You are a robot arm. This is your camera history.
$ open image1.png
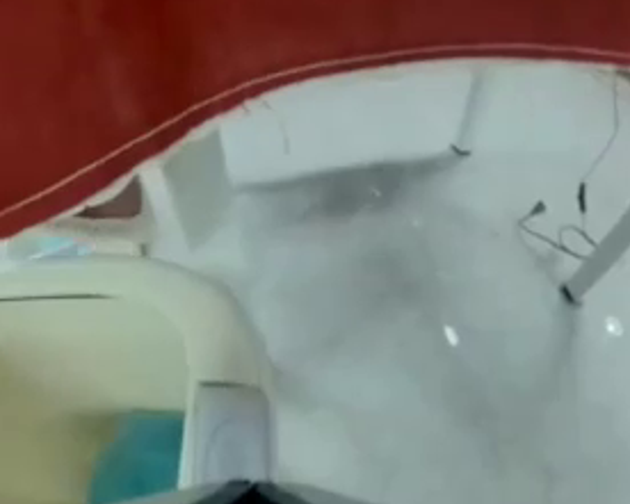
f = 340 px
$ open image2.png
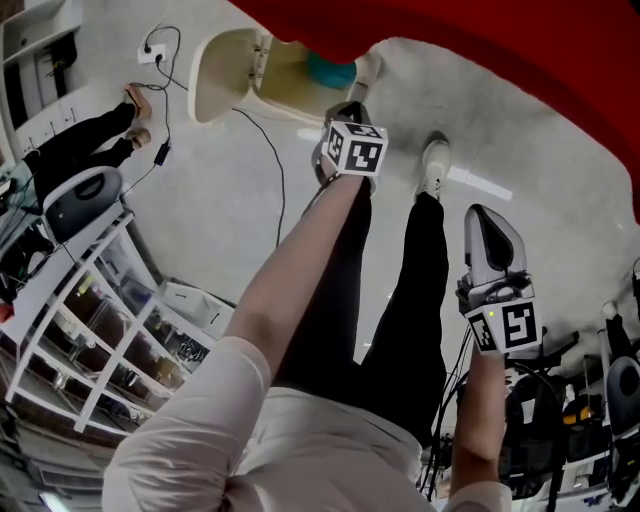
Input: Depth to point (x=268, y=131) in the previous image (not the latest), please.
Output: Point (x=268, y=131) in the previous image (not the latest) sits 822 millimetres from the camera.
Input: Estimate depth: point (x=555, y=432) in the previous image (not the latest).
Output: Along the camera's viewing axis, point (x=555, y=432) in the previous image (not the latest) is 496 millimetres out.
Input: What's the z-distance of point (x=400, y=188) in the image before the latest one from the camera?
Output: The depth of point (x=400, y=188) in the image before the latest one is 842 millimetres.
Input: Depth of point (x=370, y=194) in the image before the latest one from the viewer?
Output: The distance between the lens and point (x=370, y=194) in the image before the latest one is 817 millimetres.
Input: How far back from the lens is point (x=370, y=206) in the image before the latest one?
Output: In camera coordinates, point (x=370, y=206) in the image before the latest one has a depth of 791 millimetres.
